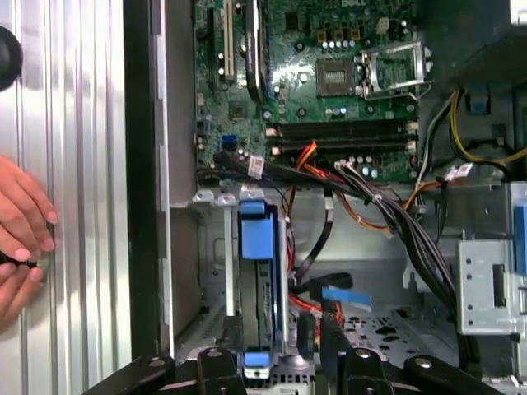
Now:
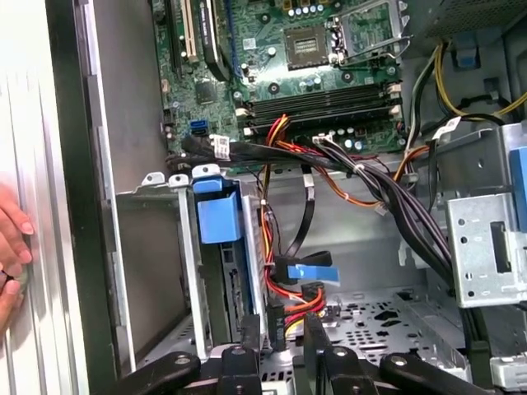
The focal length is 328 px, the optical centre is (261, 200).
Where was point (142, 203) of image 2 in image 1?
[177, 210]
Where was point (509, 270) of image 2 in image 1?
[504, 305]
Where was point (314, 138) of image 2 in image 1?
[336, 164]
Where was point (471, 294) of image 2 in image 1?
[470, 323]
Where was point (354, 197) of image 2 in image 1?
[365, 219]
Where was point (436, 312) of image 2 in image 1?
[430, 331]
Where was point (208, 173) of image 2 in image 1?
[254, 197]
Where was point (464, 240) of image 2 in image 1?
[469, 277]
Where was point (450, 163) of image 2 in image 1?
[459, 203]
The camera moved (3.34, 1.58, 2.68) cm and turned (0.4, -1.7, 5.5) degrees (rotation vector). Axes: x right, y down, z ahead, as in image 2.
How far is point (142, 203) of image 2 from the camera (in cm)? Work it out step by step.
In image 1: (177, 210)
Lens distortion: small
Corrected for the turn = (177, 210) rotated by (-0.4, 1.7, -5.5) degrees = (189, 220)
Shift in x = 189 - 142 = 47 px
Pixels from centre = 189 - 261 = -72 px
Depth = (focal length * move right - pixels from centre * move ahead) / shift = (328 * 3.34 - (-72) * 2.68) / 47 = (1095.52 - (-192.96)) / 47 = 1288.48 / 47 = 27.4 cm
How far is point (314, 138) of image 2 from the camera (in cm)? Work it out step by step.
In image 1: (336, 164)
Lens distortion: small
Corrected for the turn = (336, 164) rotated by (-0.4, 1.7, -5.5) degrees = (343, 159)
Shift in x = 343 - 314 = 29 px
Pixels from centre = 343 - 261 = 82 px
Depth = (focal length * move right - pixels from centre * move ahead) / shift = (328 * 3.34 - 82 * 2.68) / 29 = (1095.52 - 219.76) / 29 = 875.76 / 29 = 30.2 cm
